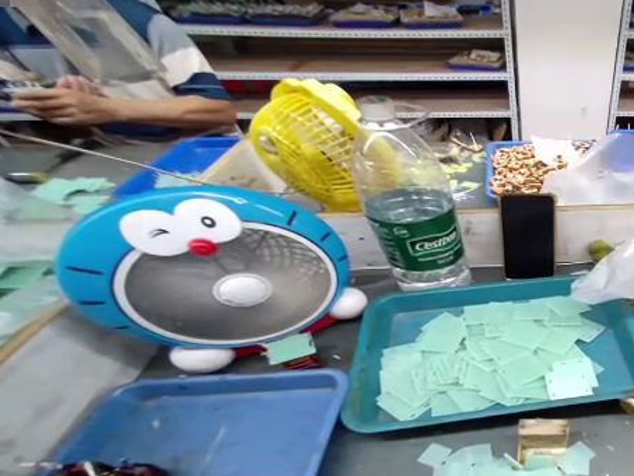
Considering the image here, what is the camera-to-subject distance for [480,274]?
0.650 metres

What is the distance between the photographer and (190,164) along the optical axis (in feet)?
4.258

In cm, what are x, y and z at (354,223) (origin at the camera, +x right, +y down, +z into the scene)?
(4.7, -3.0, 71.5)

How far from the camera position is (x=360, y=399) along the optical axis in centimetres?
48.5

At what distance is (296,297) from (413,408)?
22.1 cm

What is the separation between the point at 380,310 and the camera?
61.3 cm

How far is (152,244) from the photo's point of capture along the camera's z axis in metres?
0.528

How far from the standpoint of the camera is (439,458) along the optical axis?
0.406 meters

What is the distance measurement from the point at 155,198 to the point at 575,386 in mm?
455

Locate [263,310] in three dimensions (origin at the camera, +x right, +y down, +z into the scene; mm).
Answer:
(-60, 111, 604)

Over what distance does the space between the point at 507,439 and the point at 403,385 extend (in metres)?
0.144

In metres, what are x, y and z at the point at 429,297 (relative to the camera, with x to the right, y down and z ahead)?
(0.127, 0.096, 0.606)

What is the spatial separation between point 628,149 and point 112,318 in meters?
0.637

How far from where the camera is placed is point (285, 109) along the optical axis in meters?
0.783

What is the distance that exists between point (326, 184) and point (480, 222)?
0.807 feet

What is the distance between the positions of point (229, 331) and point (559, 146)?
78.3 centimetres

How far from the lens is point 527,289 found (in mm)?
562

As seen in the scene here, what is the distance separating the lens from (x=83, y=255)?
0.540m
